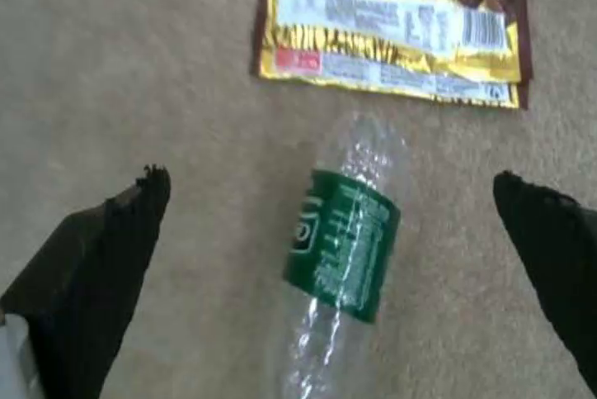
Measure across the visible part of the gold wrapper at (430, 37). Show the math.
True span ≈ 21.0 cm
Opposite edges: (264, 16), (523, 49)
Span in pixels = √((523 − 264)² + (49 − 16)²) = 261 px
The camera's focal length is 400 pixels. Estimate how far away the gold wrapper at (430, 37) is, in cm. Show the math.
Depth = focal length × true span / span in pixels = 400 × 21.0 / 261 = 32.2 cm
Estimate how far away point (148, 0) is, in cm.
31.6
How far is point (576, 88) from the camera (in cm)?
33.1
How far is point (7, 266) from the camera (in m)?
0.275
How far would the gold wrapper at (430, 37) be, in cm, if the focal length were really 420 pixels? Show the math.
Depth = focal length × true span / span in pixels = 420 × 21.0 / 261 = 33.8 cm
